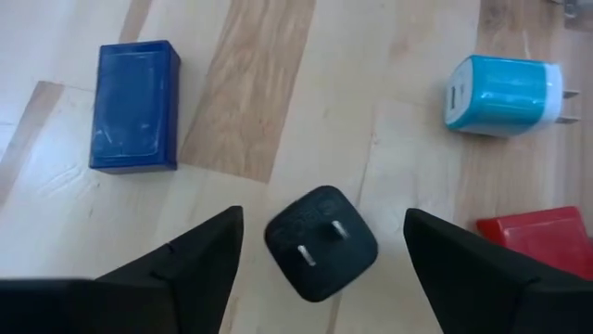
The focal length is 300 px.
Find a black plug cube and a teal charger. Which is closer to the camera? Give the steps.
Black plug cube: pixel (322, 243), depth ≈ 9.8 cm
Teal charger: pixel (501, 95), depth ≈ 12.0 cm
Compare the depths: 9.8 < 12.0
Answer: black plug cube
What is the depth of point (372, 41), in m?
0.159
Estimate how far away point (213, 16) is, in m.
0.165
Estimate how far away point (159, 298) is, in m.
0.055
